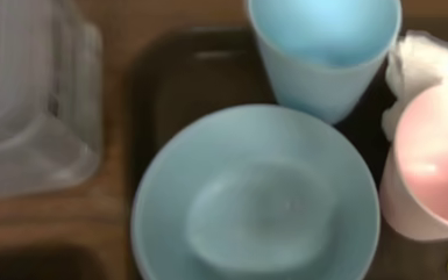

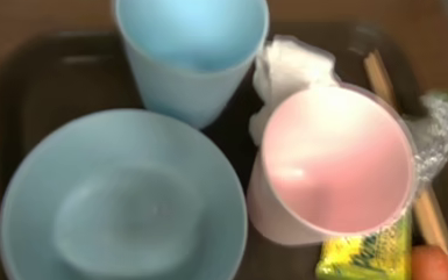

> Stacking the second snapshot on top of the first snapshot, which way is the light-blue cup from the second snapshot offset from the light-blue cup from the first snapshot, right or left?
left
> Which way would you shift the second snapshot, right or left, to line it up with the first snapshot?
right
